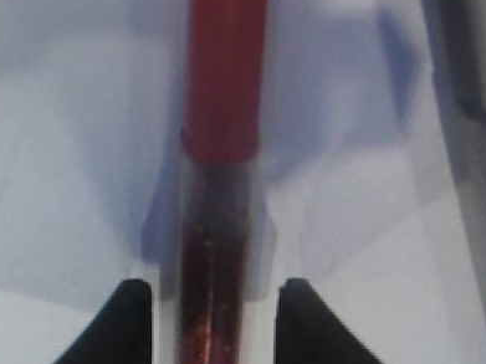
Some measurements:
Please tell me if, in the camera image, the end effector must shift up or down to be aimed at the red glitter glue at (214, 257). Reply in plain English. Answer: Up, in the camera frame.
